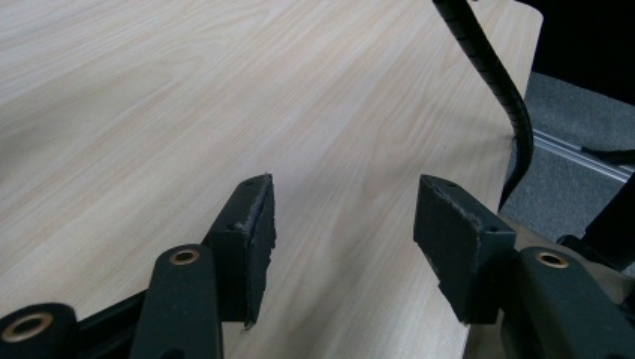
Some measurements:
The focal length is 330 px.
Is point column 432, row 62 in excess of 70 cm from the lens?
No

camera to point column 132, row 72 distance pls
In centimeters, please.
23.1 cm

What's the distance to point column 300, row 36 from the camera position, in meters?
0.281 m

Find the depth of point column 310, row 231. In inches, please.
6.7 in

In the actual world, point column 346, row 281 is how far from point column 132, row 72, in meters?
0.207 m

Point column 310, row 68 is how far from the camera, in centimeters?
25.5 cm

